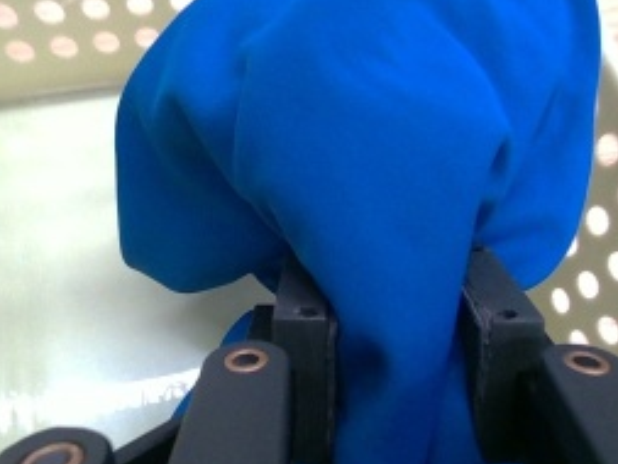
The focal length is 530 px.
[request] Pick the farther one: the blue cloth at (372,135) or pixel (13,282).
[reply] Pixel (13,282).
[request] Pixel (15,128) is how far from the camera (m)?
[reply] 0.207 meters.
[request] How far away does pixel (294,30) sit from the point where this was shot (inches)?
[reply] 3.1 inches.
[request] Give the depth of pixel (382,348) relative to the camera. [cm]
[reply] 7.5 centimeters.
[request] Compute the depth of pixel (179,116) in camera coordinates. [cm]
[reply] 8.8 centimeters.
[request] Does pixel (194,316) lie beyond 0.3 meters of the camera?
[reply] No.
